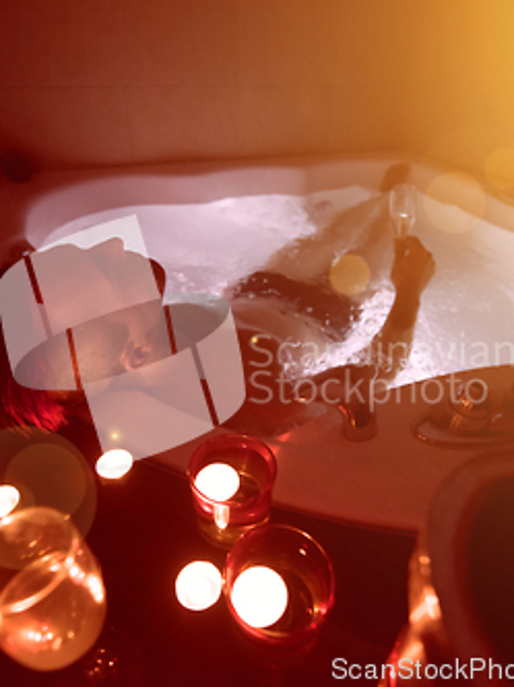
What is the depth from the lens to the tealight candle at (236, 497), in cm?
48.2
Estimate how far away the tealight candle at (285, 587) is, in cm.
39.0
